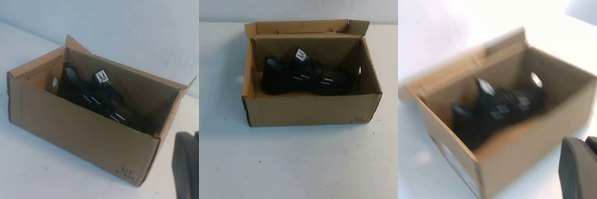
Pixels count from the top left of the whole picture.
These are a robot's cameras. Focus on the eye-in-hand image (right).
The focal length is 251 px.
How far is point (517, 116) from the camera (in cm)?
59.3
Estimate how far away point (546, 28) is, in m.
0.989
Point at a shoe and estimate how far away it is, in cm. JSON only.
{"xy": [494, 108], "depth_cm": 56.5}
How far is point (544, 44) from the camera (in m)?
0.897
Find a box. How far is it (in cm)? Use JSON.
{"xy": [519, 154], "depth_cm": 43.9}
